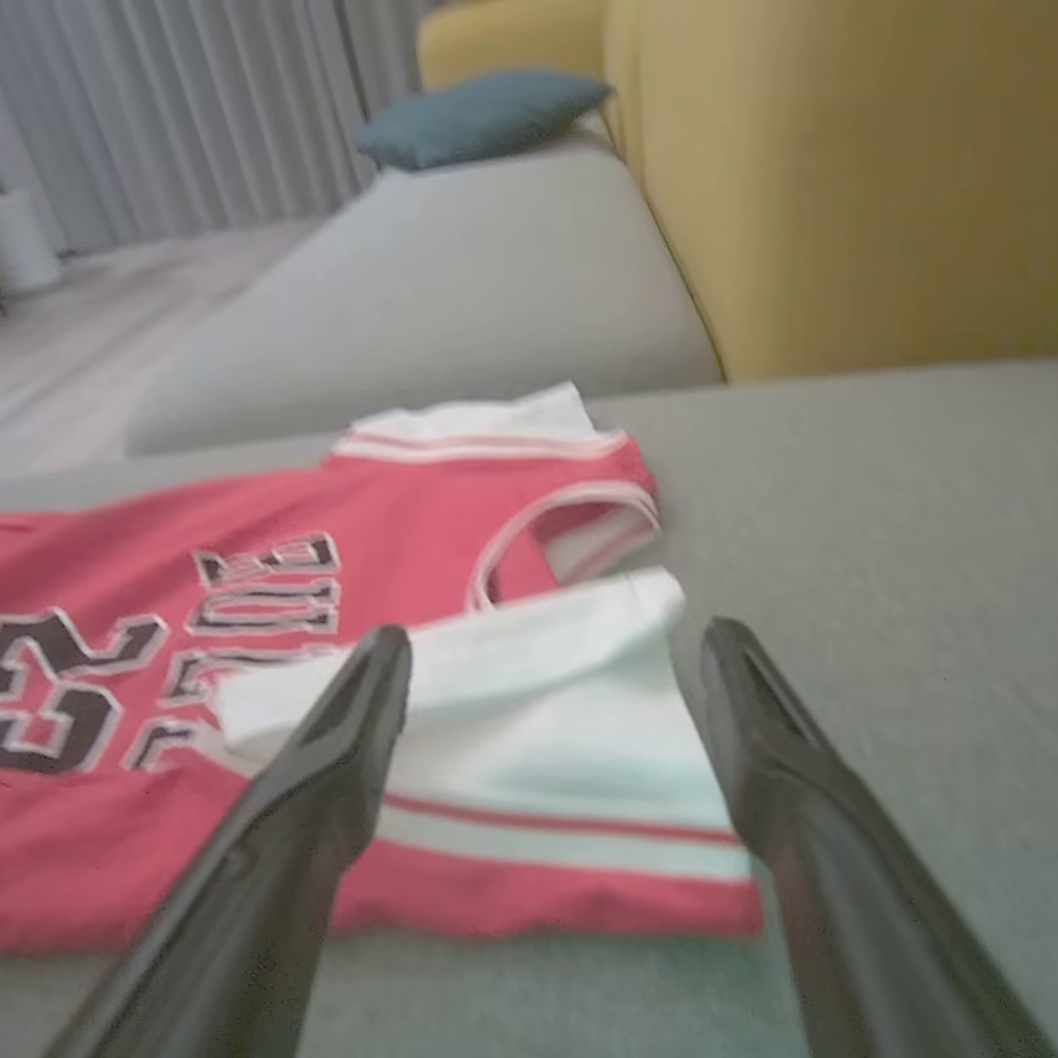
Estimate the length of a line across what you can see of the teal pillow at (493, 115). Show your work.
True size: about 55.5 cm
Edge pixels: (364, 155), (602, 82)
Apparent size = sqrt((602 - 364)^2 + (155 - 82)^2) = 249 px
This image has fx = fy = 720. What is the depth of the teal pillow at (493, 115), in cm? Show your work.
Distance from the camera = focal length * true size / apparent size = 720 * 55.5 / 249 = 160.5 cm
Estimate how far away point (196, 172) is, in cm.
343.7
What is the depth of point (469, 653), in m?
0.213
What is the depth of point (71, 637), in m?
0.293
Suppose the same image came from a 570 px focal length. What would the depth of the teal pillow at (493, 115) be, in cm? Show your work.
Distance from the camera = focal length * true size / apparent size = 570 * 55.5 / 249 = 127.0 cm
